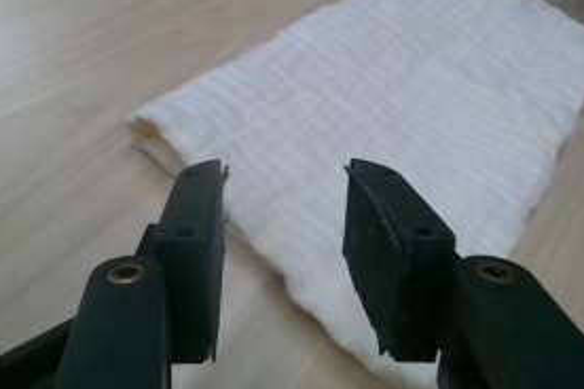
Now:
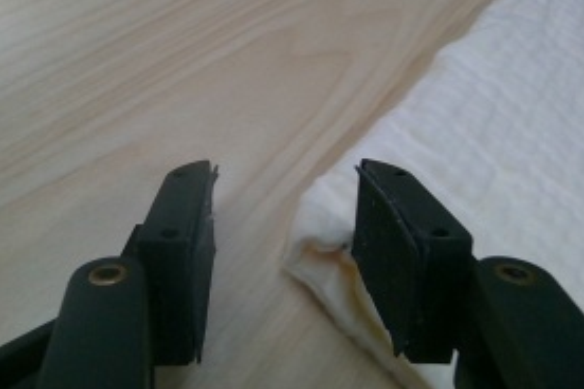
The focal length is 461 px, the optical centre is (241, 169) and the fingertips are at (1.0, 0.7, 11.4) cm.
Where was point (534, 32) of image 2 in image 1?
[357, 12]
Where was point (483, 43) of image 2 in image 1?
[312, 21]
